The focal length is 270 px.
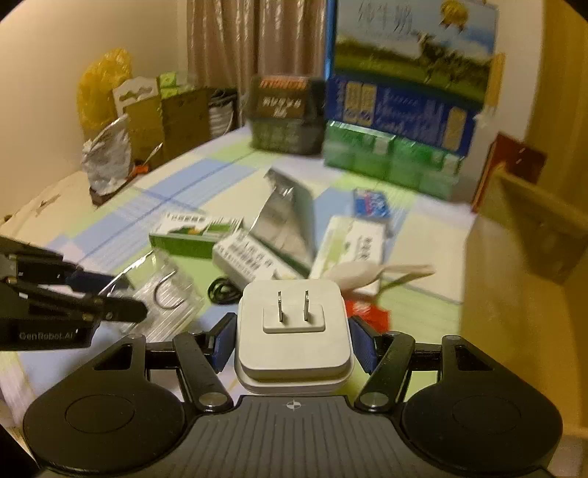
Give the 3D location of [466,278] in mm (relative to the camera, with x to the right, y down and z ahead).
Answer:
(217, 28, 295)

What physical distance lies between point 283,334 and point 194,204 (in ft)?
1.177

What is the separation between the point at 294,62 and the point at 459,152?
129.3 centimetres

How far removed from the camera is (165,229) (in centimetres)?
32.1

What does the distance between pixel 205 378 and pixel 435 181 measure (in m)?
0.499

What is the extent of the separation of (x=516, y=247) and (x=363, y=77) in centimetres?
39.5

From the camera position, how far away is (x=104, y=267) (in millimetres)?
305

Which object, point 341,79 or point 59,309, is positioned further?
point 341,79

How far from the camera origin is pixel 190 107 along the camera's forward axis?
1.144 m

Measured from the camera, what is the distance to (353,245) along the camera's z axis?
1.036 feet

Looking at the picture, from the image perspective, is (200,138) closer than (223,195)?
No

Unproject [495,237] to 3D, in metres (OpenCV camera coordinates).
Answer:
(0.195, -0.017, 0.213)

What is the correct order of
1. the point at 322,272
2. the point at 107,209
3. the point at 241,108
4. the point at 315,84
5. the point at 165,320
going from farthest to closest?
the point at 241,108
the point at 315,84
the point at 107,209
the point at 322,272
the point at 165,320

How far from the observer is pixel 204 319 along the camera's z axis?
26.0 centimetres

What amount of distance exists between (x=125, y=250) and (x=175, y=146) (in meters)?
1.007

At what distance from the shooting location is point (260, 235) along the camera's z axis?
0.293 meters

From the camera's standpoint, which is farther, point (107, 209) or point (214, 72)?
point (214, 72)

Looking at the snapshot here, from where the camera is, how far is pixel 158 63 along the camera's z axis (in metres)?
1.408

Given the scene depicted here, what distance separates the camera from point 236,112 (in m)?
1.530

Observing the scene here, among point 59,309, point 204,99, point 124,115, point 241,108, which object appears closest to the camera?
point 59,309

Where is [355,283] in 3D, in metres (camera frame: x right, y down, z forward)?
(0.062, 0.028, 0.269)

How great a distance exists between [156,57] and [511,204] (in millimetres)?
2099

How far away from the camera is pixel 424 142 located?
16.48 inches
